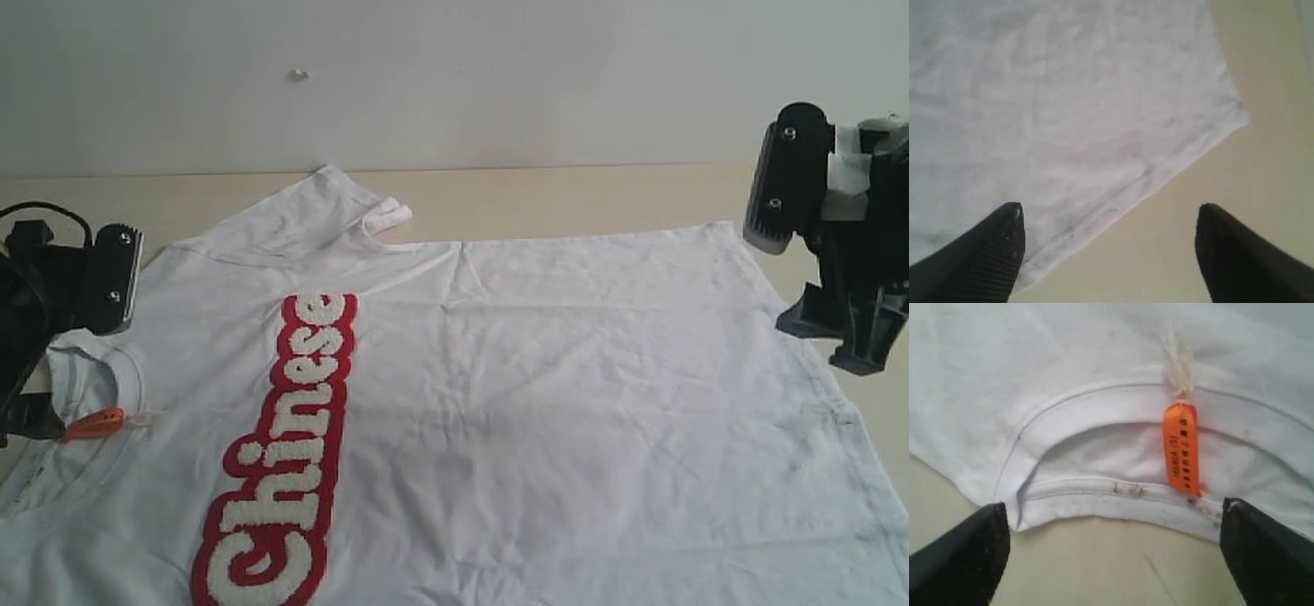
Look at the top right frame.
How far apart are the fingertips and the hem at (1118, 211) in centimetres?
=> 16.1
